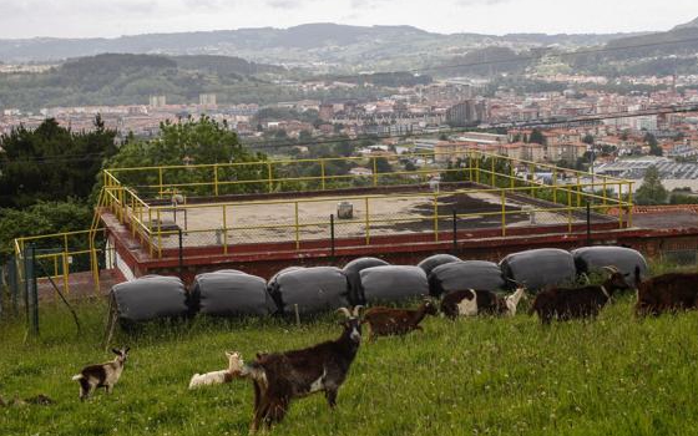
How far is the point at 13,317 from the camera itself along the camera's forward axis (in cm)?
2166

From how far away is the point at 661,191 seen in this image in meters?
79.2

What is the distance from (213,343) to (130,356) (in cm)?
132

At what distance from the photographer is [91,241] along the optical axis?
87.2ft

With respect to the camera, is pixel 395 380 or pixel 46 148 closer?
pixel 395 380

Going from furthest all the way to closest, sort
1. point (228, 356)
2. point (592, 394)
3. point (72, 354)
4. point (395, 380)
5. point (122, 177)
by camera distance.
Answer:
point (122, 177), point (72, 354), point (228, 356), point (395, 380), point (592, 394)

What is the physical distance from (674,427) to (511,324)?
6329 mm

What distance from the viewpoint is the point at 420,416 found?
914 centimetres

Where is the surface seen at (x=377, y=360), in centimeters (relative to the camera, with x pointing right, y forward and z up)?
(33, 1238, -167)

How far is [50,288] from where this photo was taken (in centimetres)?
2590

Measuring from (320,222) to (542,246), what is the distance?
6.02 meters

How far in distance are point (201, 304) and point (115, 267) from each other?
442 inches

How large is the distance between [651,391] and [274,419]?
11.0 feet

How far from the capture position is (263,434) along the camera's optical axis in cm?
936

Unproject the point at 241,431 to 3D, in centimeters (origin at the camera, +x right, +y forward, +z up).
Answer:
(-101, 995, -201)

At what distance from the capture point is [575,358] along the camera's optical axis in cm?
1043

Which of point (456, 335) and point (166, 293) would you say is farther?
point (166, 293)

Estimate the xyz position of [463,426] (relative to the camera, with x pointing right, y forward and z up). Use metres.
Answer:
(0.92, 8.52, -1.68)

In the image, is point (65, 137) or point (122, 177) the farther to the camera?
point (65, 137)

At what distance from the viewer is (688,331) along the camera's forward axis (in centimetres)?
1113

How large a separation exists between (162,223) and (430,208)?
7469mm

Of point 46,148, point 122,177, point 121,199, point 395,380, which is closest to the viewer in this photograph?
point 395,380

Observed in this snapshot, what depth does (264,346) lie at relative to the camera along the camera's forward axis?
49.5 feet
